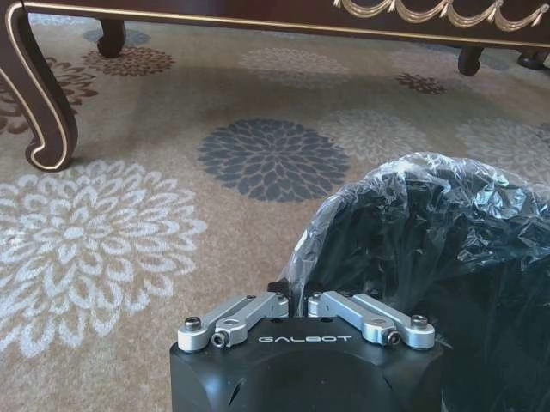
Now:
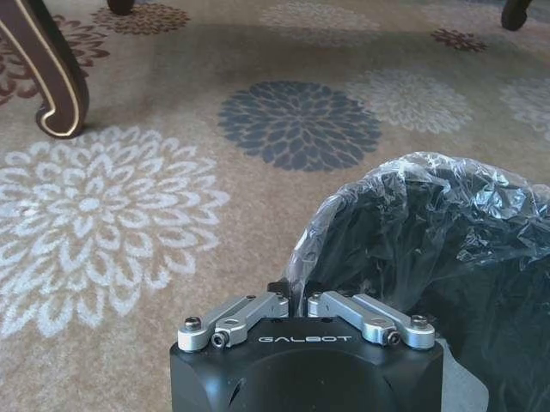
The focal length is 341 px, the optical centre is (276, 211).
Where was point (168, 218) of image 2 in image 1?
[148, 245]
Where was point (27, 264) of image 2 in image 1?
[12, 289]
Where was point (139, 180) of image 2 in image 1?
[122, 210]
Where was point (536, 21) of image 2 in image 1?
[489, 67]
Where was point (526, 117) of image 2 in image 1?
[479, 152]
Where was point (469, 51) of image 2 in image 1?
[430, 94]
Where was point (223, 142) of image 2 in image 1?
[202, 175]
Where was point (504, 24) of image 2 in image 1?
[460, 70]
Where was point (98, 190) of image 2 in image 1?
[83, 219]
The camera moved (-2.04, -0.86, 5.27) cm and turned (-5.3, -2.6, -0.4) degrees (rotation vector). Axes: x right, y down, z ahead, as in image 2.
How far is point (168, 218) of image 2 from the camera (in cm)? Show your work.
Match in image 1: (148, 245)
Lens distortion: small
With the camera's turn undone = (148, 245) rotated by (5.3, 2.6, 0.4) degrees = (166, 212)
Disparity in y = 212 − 218 = -6 px, too small to triangulate
Estimated depth ≈ 55.8 cm
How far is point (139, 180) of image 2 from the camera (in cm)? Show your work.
Match in image 1: (122, 210)
Lens distortion: small
With the camera's turn undone = (122, 210) rotated by (5.3, 2.6, 0.4) degrees = (140, 178)
Disparity in y = 178 − 180 = -2 px, too small to triangulate
Estimated depth ≈ 61.1 cm
